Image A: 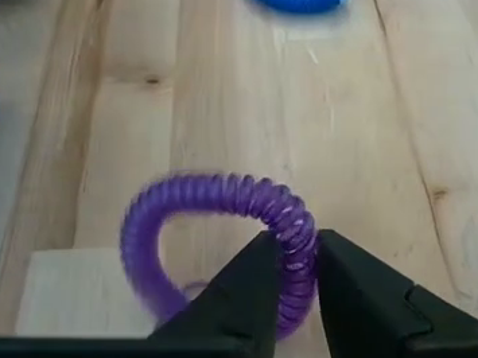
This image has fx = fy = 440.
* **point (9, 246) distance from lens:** 0.146 m
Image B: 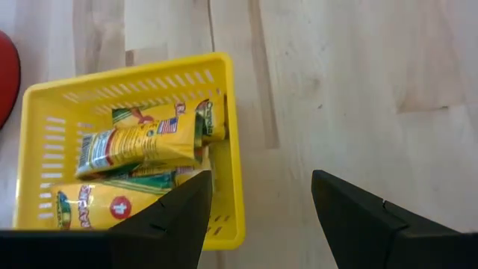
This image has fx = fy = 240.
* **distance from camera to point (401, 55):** 0.182 m
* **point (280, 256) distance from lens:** 0.176 m
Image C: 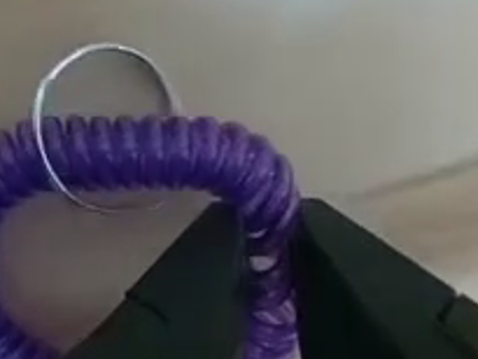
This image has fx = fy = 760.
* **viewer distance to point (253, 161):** 0.105 m
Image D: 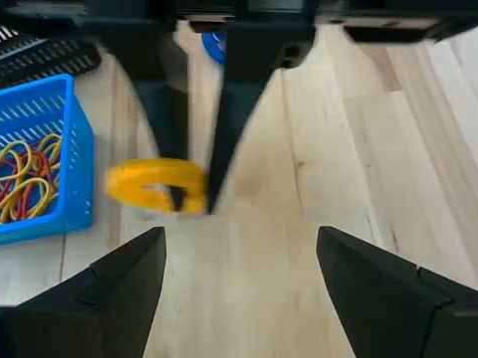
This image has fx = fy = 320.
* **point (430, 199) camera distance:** 0.215 m
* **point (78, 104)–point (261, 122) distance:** 0.138 m
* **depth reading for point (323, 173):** 0.231 m
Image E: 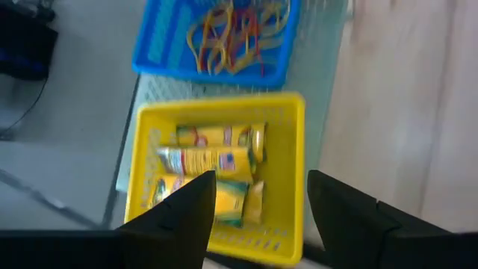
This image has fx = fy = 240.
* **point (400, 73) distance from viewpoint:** 0.321 m
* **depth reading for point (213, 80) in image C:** 0.114 m
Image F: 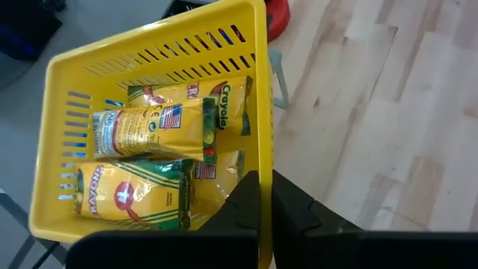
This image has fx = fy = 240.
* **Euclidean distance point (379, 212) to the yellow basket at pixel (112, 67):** 0.395 m
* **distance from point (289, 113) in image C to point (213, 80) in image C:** 0.014 m
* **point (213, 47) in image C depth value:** 0.112 m
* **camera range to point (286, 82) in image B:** 0.196 m
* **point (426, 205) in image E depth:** 0.293 m
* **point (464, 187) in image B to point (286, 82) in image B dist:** 0.142 m
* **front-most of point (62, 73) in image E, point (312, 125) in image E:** Point (312, 125) in image E
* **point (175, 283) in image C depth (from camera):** 0.078 m
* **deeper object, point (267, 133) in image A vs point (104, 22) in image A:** Point (104, 22) in image A
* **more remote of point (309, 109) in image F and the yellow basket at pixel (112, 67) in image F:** Point (309, 109) in image F
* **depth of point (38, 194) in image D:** 0.243 m
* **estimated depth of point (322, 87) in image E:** 0.215 m
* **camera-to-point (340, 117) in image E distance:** 0.346 m
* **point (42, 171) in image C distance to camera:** 0.104 m
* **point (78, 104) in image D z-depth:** 0.231 m
